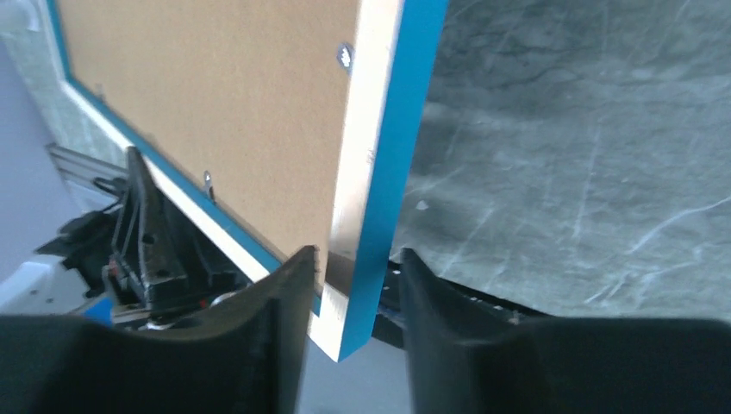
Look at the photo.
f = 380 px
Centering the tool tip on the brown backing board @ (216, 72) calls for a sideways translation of 7.7 cm to the left.
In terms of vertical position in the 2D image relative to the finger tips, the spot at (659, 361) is further down.
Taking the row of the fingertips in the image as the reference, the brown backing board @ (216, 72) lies above it.
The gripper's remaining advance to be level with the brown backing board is 9.8 cm.
